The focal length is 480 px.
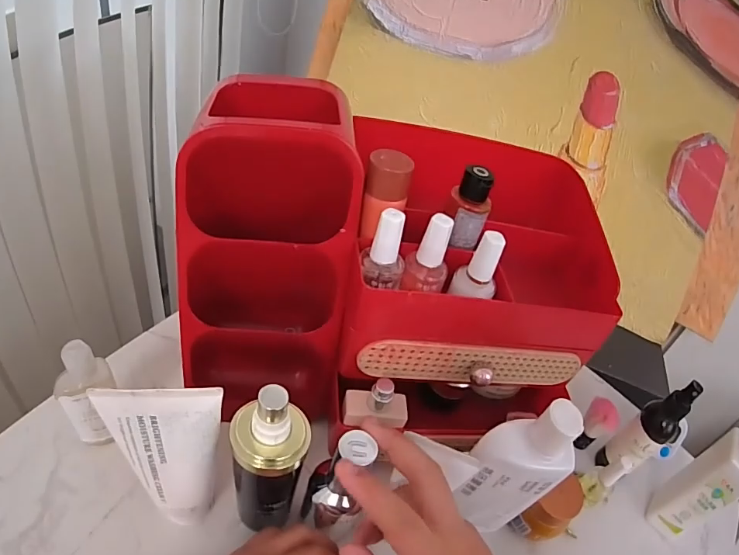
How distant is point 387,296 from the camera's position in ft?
1.011

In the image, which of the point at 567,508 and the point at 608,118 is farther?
the point at 608,118

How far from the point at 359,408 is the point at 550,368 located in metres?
0.164

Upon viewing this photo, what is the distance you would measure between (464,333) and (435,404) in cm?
11.9

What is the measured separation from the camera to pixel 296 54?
133.6 cm

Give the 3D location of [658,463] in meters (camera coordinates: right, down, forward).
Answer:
(0.348, 0.197, 0.452)

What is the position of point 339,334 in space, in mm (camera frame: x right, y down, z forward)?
(-23, 44, 368)

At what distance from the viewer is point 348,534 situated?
0.983 feet

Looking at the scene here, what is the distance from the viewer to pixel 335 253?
0.333m

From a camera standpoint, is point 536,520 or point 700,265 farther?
point 700,265

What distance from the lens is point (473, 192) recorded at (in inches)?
13.43

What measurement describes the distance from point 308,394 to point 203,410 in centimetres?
18.8

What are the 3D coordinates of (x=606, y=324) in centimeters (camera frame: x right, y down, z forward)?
(19.3, 3.1, 35.1)

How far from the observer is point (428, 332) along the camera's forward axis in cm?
33.2

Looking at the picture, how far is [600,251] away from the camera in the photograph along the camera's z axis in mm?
388

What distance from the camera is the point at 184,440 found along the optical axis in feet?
0.809

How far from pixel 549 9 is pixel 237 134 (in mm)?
797

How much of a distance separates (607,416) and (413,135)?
32.6 cm

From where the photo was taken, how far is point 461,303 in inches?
12.37

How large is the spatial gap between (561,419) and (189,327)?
0.272 metres
